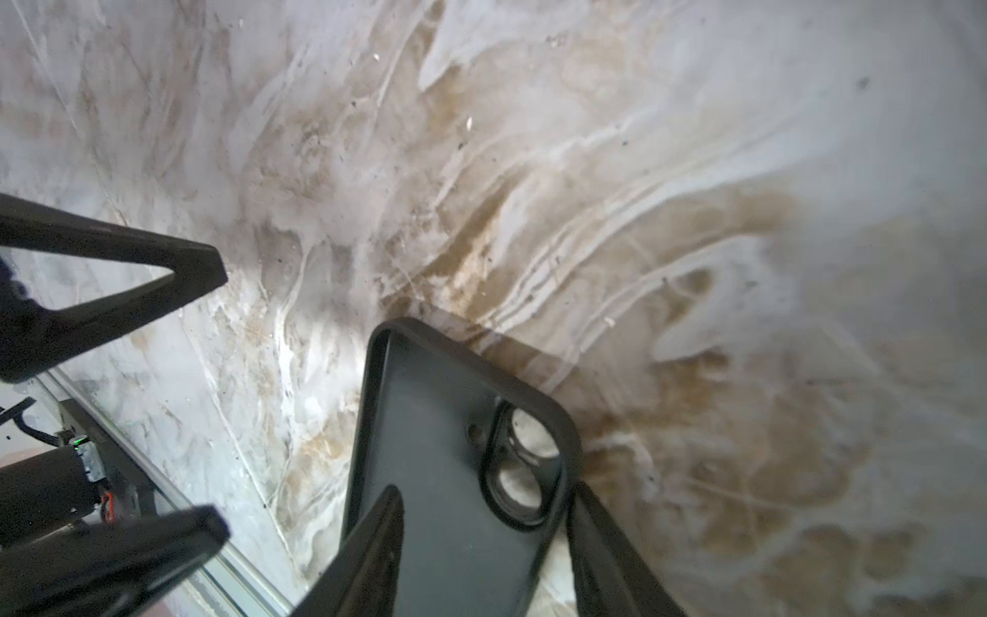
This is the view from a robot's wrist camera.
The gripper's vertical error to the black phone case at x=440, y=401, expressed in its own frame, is 0.01 m up.
